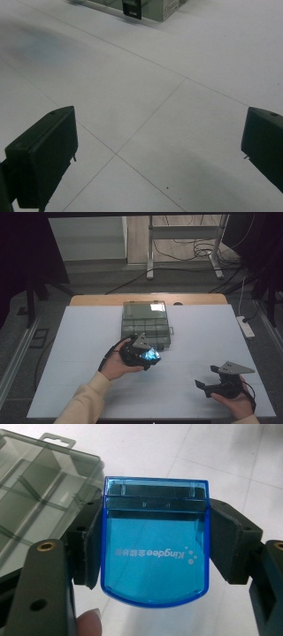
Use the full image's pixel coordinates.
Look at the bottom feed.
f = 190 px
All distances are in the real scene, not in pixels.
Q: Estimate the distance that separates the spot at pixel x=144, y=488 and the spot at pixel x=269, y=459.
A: ~23.1 cm
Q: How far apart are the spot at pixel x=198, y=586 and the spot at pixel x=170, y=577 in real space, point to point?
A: ~1.2 cm
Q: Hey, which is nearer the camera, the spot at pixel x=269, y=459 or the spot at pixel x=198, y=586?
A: the spot at pixel x=198, y=586
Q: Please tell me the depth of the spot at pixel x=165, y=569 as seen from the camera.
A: ~8.0 cm
